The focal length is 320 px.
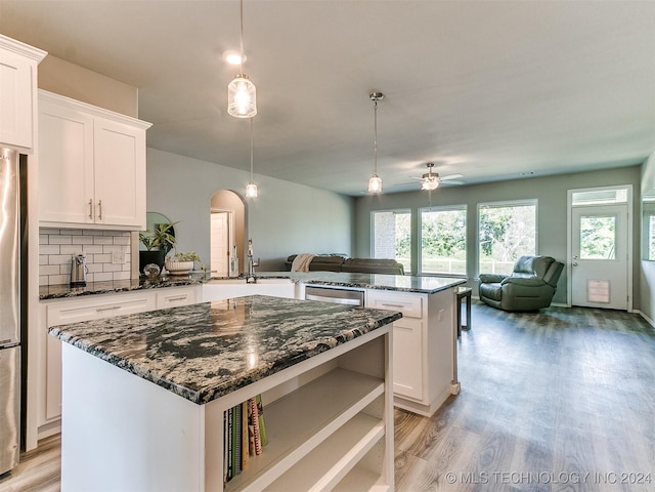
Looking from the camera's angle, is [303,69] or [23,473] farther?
[303,69]

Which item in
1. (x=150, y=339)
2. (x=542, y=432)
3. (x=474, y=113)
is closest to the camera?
(x=150, y=339)

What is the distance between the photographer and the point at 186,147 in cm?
452

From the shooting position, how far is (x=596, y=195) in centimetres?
601

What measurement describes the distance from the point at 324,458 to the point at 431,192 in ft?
24.1

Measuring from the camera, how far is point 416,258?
318 inches

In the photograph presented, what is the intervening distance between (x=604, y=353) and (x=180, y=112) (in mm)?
5205

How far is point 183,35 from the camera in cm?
212

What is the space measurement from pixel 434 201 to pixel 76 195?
705 cm

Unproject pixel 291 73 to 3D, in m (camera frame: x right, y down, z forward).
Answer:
(-0.29, -1.39, 2.59)

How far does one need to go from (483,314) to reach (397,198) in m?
3.85

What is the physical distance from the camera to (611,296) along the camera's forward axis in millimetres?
5785

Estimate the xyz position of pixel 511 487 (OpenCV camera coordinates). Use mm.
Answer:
(917, 1203, 1603)

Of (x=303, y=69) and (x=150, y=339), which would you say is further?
(x=303, y=69)

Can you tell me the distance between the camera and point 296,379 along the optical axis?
4.50 feet

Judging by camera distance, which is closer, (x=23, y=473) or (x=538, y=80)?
(x=23, y=473)

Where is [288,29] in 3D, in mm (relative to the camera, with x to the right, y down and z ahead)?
(-252, -1385, 2055)

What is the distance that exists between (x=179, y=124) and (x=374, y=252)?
6.18 metres

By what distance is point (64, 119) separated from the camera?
7.45 ft

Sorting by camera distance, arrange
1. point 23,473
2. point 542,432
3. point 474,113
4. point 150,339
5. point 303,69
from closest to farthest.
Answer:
point 150,339 < point 23,473 < point 542,432 < point 303,69 < point 474,113

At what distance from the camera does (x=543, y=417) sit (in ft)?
7.23

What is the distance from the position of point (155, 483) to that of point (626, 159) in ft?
23.1

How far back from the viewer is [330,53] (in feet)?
7.59
